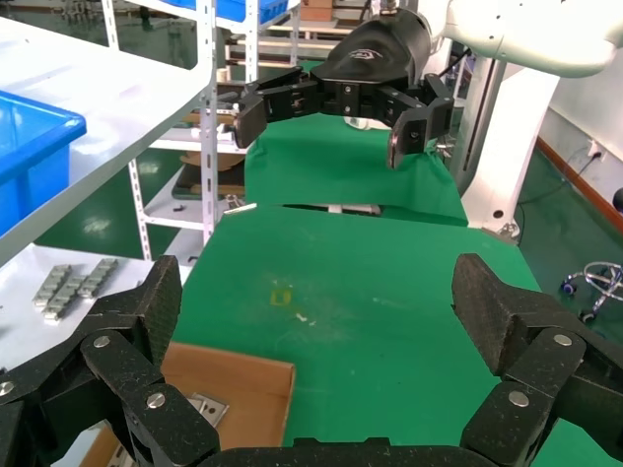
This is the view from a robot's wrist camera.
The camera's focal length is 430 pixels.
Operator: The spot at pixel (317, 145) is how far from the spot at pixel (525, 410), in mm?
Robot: 1330 mm
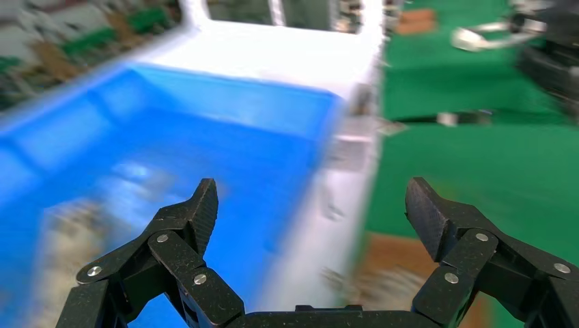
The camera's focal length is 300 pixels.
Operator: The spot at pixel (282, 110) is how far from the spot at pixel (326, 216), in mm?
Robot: 159 mm
